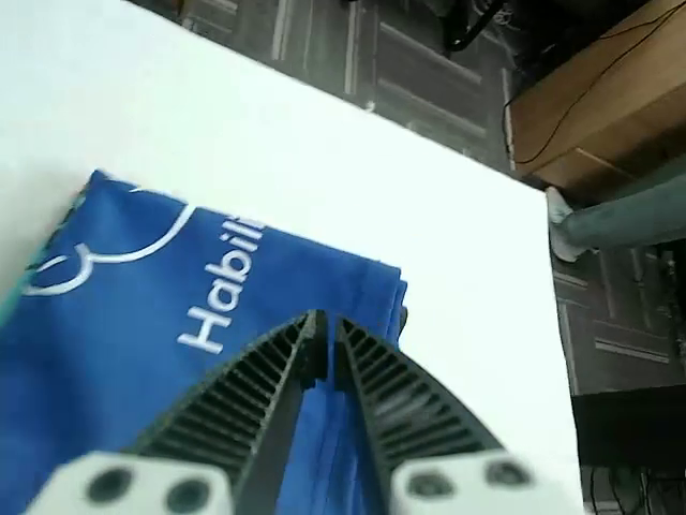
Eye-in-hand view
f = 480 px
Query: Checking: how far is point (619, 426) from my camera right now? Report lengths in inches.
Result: 53.8 in
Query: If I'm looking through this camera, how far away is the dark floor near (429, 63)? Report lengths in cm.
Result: 161.0 cm
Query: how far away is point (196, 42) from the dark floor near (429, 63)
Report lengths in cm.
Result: 140.1 cm
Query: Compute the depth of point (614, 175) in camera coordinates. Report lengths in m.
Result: 1.725 m
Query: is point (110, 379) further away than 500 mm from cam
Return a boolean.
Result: false
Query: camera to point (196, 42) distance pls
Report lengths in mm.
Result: 348 mm
